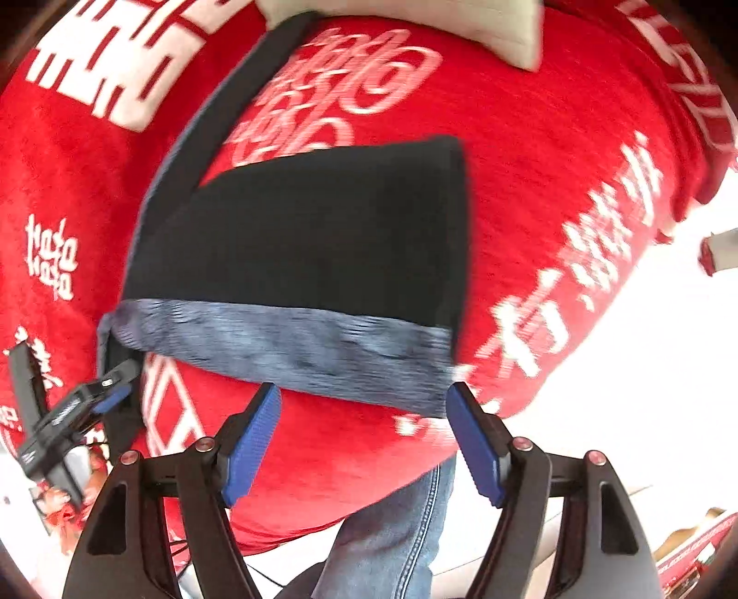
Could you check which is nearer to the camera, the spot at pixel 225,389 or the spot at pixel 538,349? The spot at pixel 538,349
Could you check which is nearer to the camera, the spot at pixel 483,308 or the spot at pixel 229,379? The spot at pixel 483,308
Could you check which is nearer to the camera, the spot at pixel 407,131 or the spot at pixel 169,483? The spot at pixel 169,483
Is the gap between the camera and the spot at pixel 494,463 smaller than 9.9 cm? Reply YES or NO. YES
